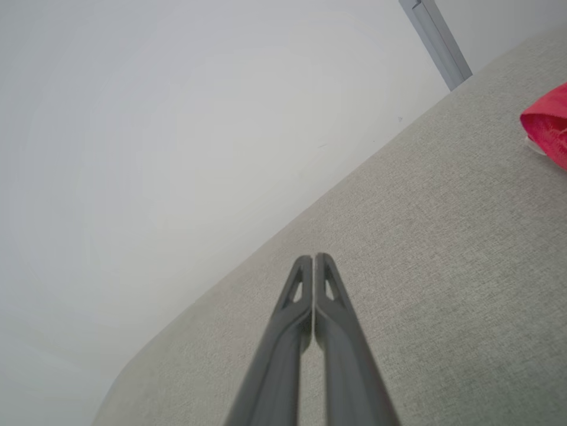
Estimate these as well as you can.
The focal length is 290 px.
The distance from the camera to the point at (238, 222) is 58 centimetres.
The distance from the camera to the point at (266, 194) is 56 centimetres.
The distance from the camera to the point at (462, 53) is 51 centimetres.
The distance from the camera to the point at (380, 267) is 25 centimetres.
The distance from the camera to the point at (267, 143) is 53 centimetres.
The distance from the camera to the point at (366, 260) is 26 centimetres.
